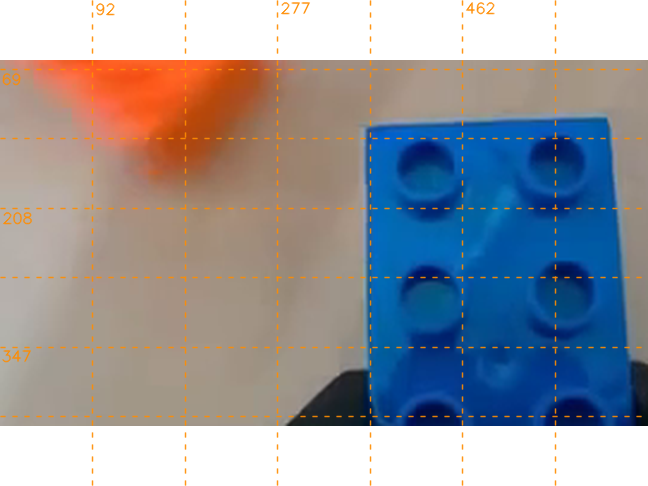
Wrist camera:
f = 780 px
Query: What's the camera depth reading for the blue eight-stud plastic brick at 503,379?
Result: 3.4 in
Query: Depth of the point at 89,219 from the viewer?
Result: 6.5 in
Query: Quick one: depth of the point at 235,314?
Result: 6.0 in
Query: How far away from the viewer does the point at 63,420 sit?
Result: 6.0 in
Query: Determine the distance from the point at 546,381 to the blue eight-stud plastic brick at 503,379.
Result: 0.2 in
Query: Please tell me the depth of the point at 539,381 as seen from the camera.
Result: 3.4 in
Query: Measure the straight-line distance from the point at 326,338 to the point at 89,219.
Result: 2.2 in
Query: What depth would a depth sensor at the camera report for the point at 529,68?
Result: 6.1 in
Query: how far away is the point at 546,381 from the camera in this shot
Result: 3.4 in
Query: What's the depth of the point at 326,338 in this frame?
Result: 5.8 in
